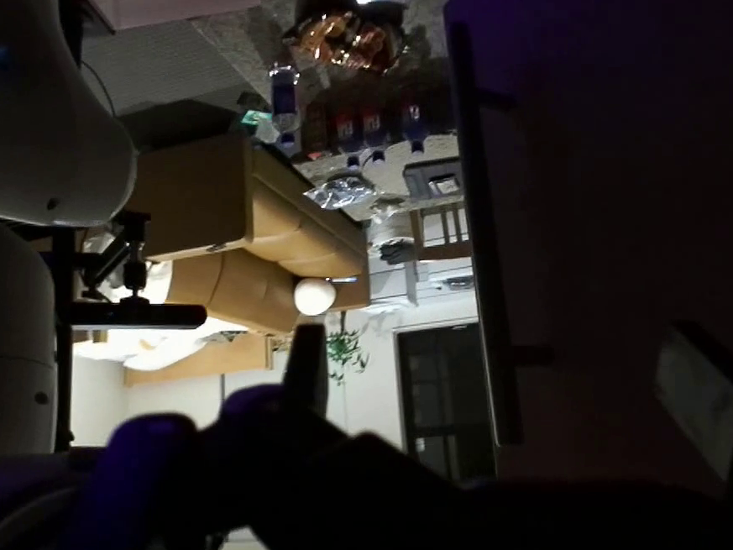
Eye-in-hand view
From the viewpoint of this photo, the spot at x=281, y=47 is 1349 mm away.
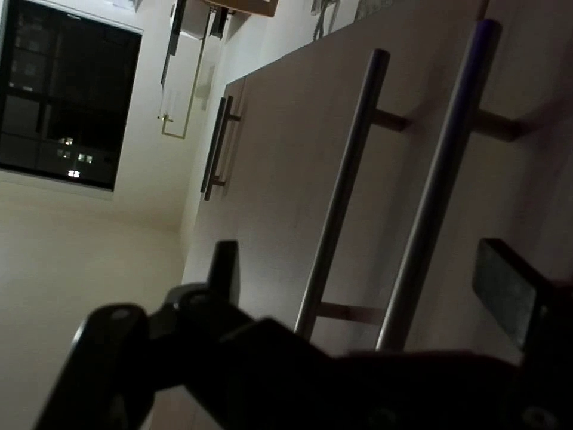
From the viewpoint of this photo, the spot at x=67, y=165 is 4607 mm away.
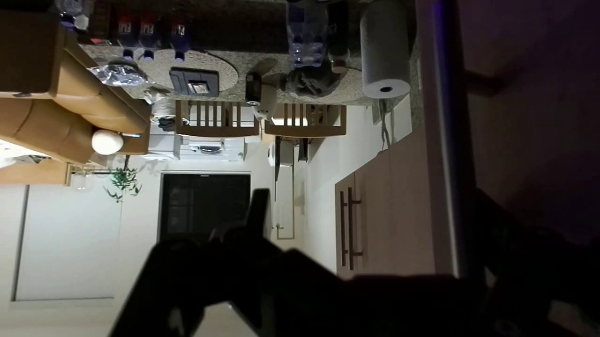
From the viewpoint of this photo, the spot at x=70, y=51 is 2582 mm away.
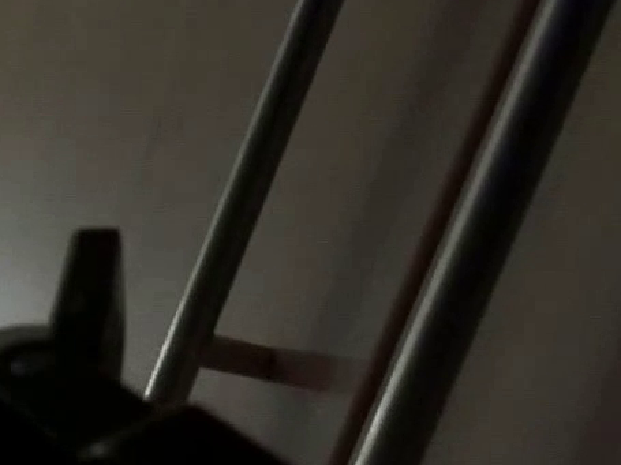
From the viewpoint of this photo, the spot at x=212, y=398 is 312 mm away.
